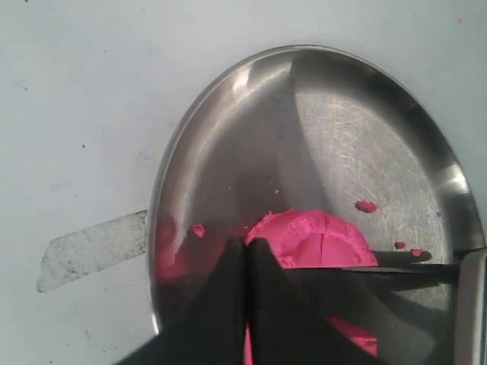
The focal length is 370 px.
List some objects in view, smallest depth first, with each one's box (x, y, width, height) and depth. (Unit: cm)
1. pink play dough: [244, 209, 134, 156]; 19.3 cm
2. pink play dough: [191, 224, 14, 14]; 19.6 cm
3. round metal plate: [148, 46, 337, 318]; 24.5 cm
4. pink play dough: [355, 201, 23, 12]; 25.5 cm

